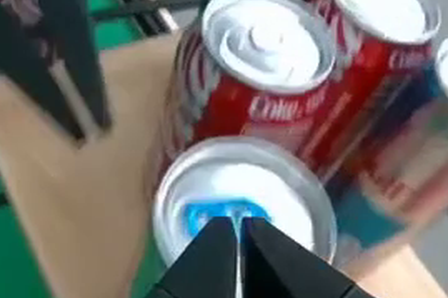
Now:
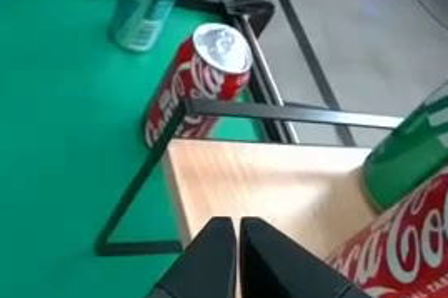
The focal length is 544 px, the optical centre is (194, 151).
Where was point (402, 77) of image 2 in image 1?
out of view
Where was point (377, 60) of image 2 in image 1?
out of view
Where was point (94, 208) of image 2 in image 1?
out of view
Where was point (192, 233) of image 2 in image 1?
[2, 172]
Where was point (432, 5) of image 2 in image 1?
out of view
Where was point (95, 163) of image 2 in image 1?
out of view
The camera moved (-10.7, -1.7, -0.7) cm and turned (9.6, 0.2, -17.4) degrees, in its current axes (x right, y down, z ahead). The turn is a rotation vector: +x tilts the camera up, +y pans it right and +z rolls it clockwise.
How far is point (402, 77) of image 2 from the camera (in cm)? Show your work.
Match in image 1: out of view, so can't triangulate
Estimated depth: about 236.9 cm
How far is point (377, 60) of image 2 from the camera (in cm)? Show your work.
Match in image 1: out of view, so can't triangulate
Estimated depth: about 237.0 cm
